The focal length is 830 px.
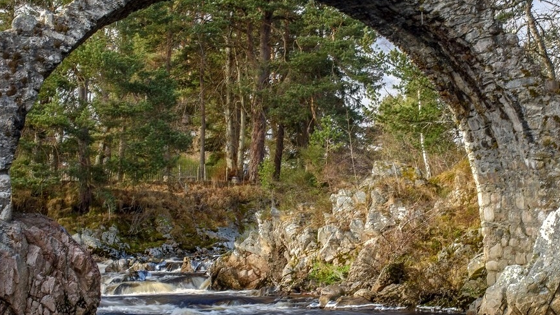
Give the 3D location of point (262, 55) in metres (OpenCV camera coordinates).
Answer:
(-0.53, -3.35, 27.54)

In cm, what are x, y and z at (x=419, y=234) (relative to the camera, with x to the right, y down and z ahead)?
(236, 130, 1388)

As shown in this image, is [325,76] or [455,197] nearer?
[455,197]

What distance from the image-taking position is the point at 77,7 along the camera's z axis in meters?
10.0

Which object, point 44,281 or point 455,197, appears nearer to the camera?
point 44,281

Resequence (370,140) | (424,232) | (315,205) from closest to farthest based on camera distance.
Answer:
1. (424,232)
2. (315,205)
3. (370,140)

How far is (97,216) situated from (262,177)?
4.96m

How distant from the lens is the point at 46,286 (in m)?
10.0

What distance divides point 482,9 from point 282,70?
55.1 feet

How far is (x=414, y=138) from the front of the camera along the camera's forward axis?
735 inches

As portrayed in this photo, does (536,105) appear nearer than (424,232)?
Yes

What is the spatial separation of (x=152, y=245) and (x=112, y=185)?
3.03 meters

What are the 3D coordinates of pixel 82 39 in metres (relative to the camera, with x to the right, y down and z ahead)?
(-2.34, -1.41, 10.15)

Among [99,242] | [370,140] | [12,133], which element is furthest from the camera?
[370,140]

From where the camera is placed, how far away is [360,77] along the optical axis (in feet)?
83.7

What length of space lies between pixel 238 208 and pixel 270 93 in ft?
12.6

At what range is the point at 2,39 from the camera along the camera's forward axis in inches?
389

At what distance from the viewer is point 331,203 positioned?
18.5 meters

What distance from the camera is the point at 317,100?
27.6 meters

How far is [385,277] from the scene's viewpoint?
13.7 m

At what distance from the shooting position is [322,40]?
2568 centimetres

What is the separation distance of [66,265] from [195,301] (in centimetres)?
531

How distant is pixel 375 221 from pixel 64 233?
21.6 feet
